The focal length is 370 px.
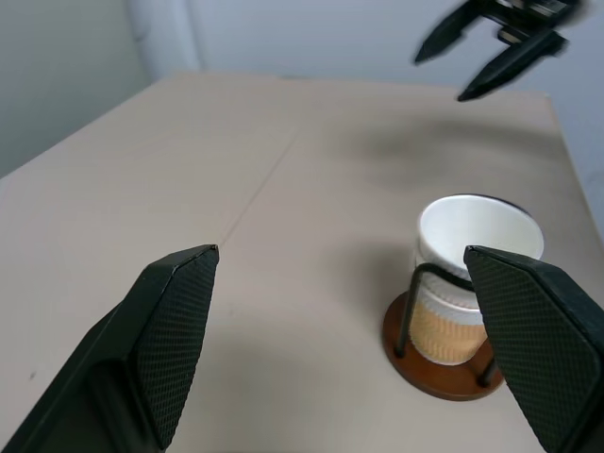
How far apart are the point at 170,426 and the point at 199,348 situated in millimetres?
20

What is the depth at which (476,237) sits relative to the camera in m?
0.263

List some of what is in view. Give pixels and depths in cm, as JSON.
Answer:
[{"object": "cups", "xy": [477, 226], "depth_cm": 26.2}]

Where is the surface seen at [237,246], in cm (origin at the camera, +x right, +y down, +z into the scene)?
(-7.2, 2.1, 41.0)

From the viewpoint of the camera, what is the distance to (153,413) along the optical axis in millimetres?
64

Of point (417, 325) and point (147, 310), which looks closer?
point (147, 310)

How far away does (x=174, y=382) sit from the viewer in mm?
72

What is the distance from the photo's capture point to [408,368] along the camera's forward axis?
29.1cm

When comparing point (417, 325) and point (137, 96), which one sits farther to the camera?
point (137, 96)

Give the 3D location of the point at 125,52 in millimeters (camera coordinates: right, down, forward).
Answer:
(-409, -407, 853)

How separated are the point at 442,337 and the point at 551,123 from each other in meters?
0.469

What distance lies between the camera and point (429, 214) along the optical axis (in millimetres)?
259

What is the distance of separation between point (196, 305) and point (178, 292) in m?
0.011

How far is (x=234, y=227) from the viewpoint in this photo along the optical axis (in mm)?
433

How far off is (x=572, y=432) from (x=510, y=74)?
0.288 meters

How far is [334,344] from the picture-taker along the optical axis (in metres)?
0.317

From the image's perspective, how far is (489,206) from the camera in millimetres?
258

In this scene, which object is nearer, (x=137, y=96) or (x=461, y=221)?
(x=461, y=221)
